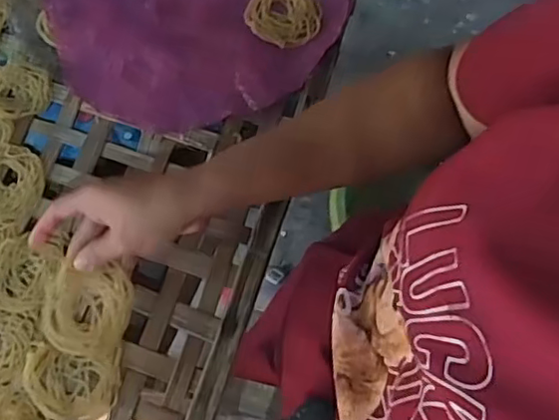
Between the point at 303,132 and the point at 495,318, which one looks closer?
the point at 495,318

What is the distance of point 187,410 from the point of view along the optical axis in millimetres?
497

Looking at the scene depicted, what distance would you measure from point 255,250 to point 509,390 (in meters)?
0.28

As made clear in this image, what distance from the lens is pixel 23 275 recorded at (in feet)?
1.68

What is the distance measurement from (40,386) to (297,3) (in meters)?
0.43

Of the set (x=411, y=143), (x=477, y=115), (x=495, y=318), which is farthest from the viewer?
(x=411, y=143)

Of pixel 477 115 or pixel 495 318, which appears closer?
pixel 495 318

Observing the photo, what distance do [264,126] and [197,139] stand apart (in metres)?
0.07

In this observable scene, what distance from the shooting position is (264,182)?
455 millimetres

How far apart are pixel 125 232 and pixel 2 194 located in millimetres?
171

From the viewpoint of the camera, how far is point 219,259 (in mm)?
534

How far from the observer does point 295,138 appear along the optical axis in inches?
18.01

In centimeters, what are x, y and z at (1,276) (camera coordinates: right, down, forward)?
(-24.8, 5.9, 50.9)

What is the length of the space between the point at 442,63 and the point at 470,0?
4.703 feet

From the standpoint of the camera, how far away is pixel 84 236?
477 mm

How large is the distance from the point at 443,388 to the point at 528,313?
2.10 inches

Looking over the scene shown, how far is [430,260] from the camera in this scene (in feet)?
1.04

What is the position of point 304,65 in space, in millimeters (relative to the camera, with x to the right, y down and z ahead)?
(22, -144, 590)

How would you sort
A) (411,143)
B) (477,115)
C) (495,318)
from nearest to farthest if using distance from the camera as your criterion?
(495,318)
(477,115)
(411,143)

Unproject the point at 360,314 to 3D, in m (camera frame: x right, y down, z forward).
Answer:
(0.050, 0.067, 0.424)

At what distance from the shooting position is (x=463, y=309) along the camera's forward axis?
0.30 metres

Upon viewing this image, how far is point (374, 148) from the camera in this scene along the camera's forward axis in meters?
0.47
